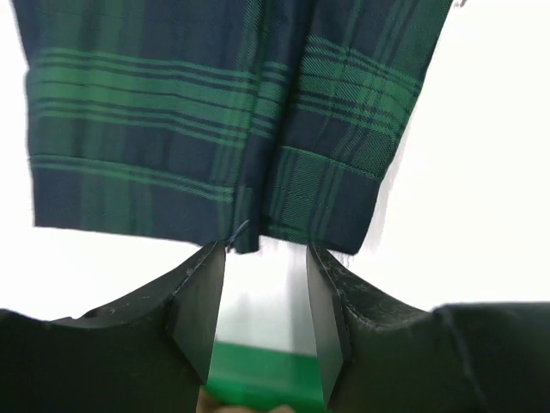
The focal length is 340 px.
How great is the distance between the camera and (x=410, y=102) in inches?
6.99

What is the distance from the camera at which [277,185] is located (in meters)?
0.189

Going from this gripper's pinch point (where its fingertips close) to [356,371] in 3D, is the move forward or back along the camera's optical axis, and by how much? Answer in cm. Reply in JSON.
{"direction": "back", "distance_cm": 8.8}

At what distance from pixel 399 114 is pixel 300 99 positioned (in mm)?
53

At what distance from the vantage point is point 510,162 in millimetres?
169

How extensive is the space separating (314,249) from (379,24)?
0.122m

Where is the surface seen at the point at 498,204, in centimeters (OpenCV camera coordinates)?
(11.6, -0.4, 17.4)

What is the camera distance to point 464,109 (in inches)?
6.77

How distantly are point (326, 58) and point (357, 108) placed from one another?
3.1 centimetres

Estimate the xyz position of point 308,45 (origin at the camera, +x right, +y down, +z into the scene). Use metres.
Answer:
(0.016, -0.088, 0.177)

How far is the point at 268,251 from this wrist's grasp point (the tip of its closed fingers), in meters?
0.075

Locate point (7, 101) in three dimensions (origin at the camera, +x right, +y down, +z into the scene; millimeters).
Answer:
(-228, -92, 280)

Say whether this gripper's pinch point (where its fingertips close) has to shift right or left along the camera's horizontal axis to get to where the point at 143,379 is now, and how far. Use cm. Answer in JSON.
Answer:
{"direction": "left", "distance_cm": 2.1}

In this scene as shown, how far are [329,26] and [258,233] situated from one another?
11.7cm

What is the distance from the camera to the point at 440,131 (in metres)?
0.177

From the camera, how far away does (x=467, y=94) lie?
17.0 cm

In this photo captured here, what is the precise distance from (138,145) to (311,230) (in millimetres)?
110

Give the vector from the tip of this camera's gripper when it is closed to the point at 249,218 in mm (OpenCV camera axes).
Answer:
(-10, -12, 39)

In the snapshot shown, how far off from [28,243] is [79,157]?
6.55 inches

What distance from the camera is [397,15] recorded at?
16.7 centimetres

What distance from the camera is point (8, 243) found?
312mm

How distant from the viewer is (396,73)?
173mm
